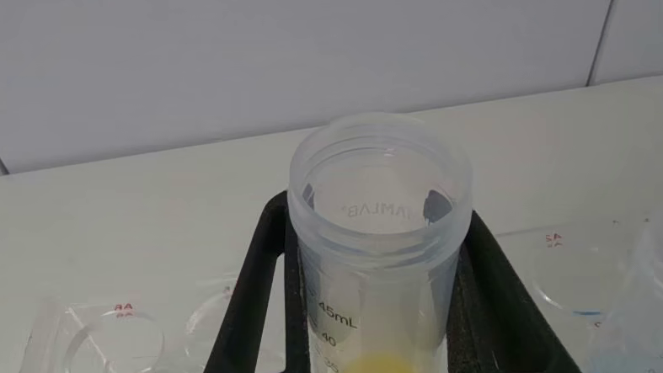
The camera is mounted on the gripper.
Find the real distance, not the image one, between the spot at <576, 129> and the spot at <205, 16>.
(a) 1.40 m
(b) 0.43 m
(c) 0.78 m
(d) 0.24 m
(d)
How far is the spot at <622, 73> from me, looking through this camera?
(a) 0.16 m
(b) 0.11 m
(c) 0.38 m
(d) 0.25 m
(c)
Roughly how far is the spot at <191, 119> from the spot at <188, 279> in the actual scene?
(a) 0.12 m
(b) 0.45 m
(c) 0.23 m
(a)
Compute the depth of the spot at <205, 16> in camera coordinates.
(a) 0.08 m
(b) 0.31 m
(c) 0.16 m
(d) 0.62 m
(b)
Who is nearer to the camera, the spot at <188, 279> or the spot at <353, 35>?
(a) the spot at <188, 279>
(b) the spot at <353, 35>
(a)
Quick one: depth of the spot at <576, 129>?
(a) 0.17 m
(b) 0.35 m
(b)
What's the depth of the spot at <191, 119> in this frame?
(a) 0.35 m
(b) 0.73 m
(a)
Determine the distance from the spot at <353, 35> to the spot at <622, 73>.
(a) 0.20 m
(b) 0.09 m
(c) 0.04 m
(a)
